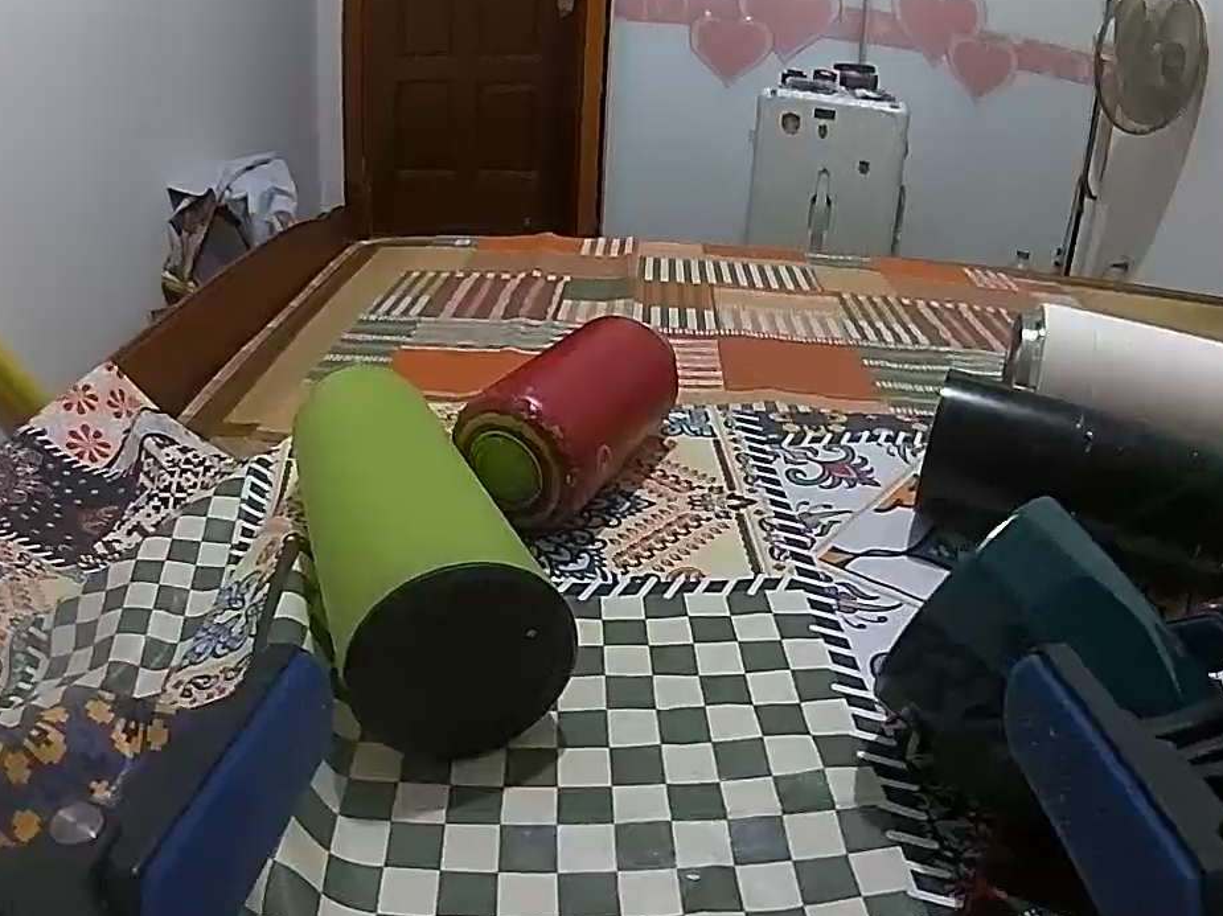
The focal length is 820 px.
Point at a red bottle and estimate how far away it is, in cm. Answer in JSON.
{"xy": [578, 415], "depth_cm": 30.8}
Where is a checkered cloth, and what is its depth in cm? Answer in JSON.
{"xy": [644, 838], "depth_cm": 18.8}
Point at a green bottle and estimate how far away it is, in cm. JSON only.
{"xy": [419, 547], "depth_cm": 19.6}
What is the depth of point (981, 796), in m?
0.19
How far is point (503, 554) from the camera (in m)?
0.20
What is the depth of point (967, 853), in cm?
18.2
